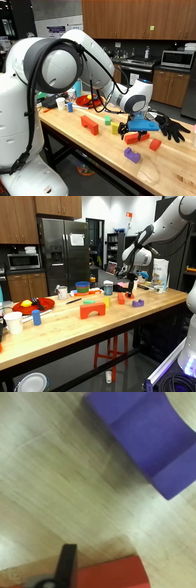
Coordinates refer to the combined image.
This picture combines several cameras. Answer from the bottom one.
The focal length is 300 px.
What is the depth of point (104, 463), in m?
0.20
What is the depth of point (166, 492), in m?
0.18
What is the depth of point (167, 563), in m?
0.24
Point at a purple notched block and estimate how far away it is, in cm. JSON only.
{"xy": [154, 434], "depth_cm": 17.8}
